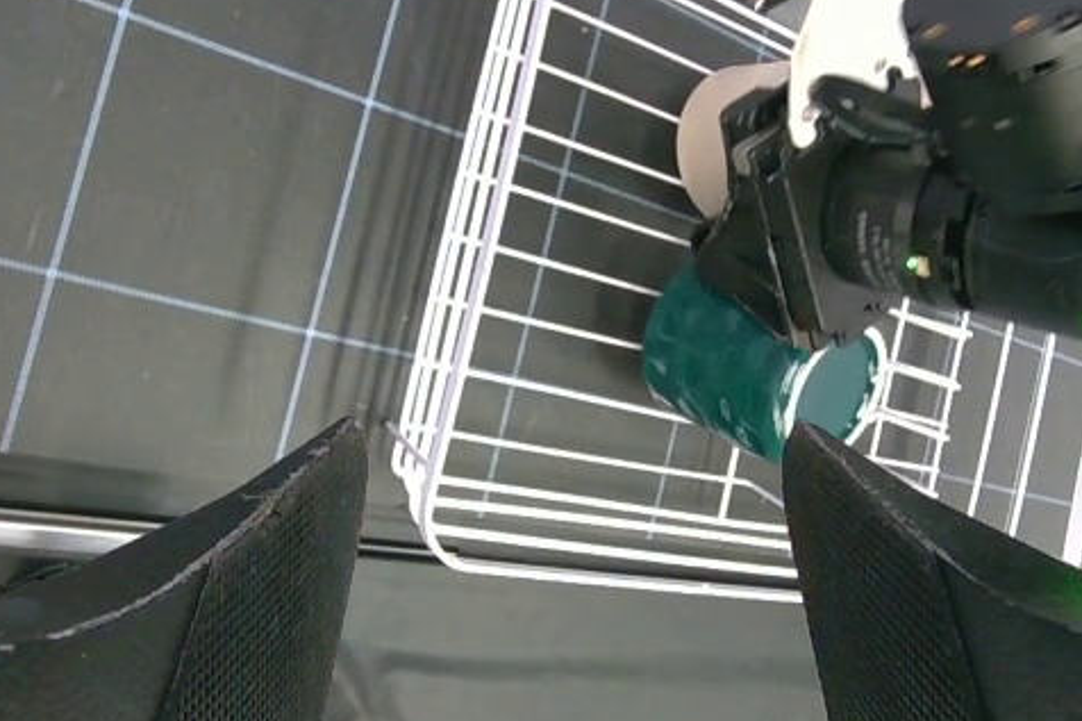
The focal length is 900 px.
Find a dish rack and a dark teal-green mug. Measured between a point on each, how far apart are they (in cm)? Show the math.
Dish rack: pixel (537, 467), depth ~ 45.9 cm
Dark teal-green mug: pixel (714, 365), depth ~ 39.9 cm
Difference in the image plane ~ 9.9 cm
Depth difference = 45.9 - 39.9 = 6.0 cm
Distance = sqrt(difference in the image plane**2 + depth difference**2) = sqrt(9.9**2 + 6.0**2) = 11.6 cm
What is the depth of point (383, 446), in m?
0.419
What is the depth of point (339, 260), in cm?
40.3
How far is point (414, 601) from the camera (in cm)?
42.9
